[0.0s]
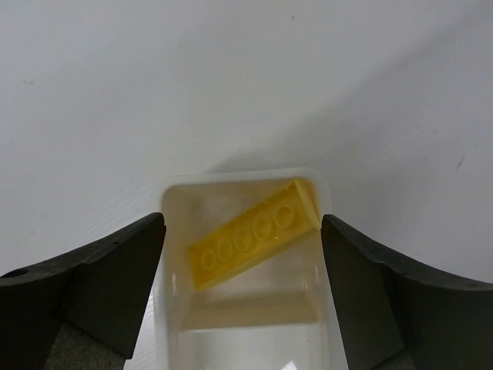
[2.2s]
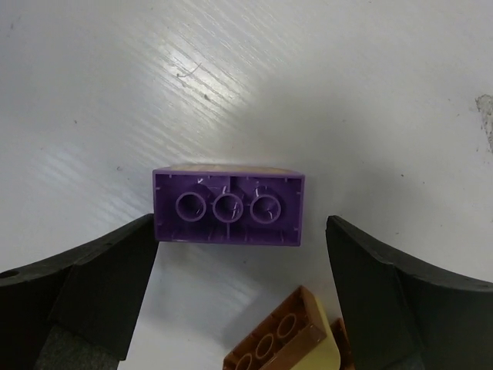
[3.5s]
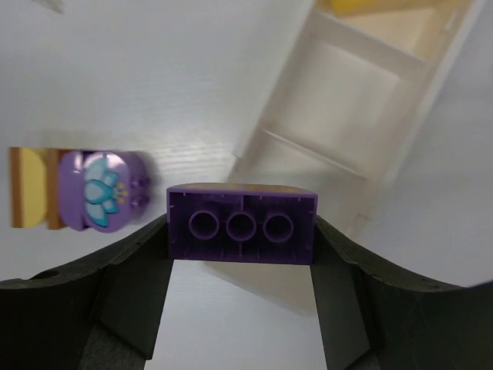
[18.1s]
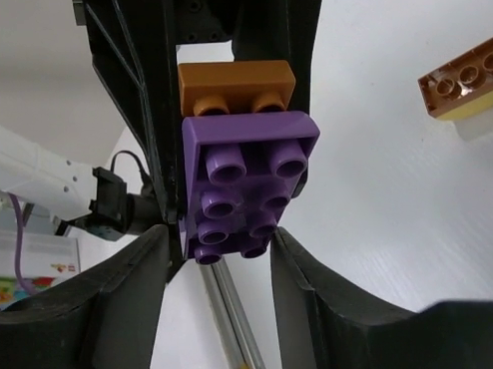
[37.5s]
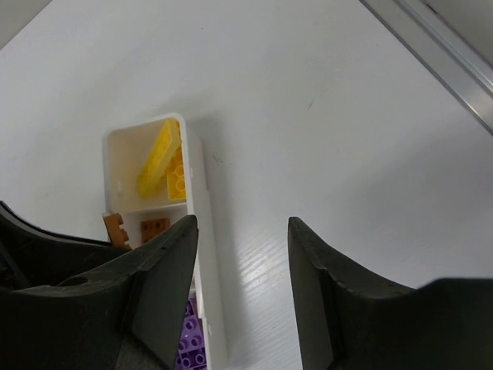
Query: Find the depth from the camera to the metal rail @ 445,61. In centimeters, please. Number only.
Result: 31.9
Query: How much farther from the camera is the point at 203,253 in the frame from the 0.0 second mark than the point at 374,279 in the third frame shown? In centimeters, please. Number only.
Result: 12.7
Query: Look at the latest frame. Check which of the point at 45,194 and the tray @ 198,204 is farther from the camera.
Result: point at 45,194
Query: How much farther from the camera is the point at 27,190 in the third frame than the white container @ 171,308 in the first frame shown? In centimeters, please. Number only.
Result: 5.9
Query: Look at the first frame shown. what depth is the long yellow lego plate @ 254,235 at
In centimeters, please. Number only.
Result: 17.5
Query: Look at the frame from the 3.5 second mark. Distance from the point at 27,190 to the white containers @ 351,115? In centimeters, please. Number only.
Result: 26.0
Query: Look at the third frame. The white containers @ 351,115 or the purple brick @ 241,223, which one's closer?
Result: purple brick
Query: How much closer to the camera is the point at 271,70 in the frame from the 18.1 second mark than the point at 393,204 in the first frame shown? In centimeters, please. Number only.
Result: 11.4
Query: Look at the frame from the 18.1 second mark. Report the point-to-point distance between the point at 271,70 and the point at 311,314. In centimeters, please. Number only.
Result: 6.6
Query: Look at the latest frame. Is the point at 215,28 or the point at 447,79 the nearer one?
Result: point at 447,79
